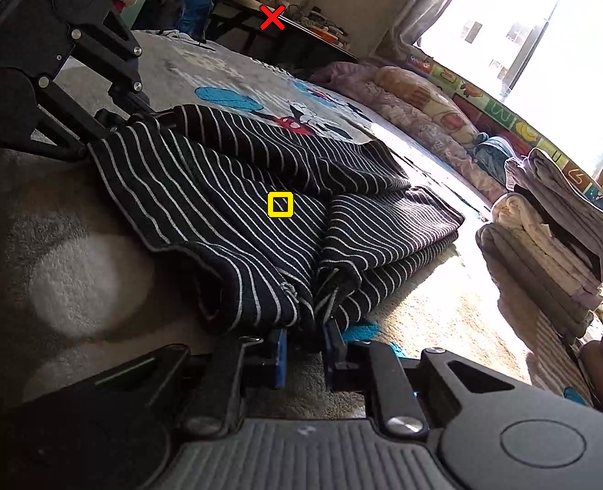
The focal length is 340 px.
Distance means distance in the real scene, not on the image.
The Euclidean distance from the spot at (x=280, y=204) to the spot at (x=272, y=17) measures 1.545 m.
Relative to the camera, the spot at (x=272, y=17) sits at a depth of 1.373 m.
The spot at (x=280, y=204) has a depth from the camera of 0.250 m.
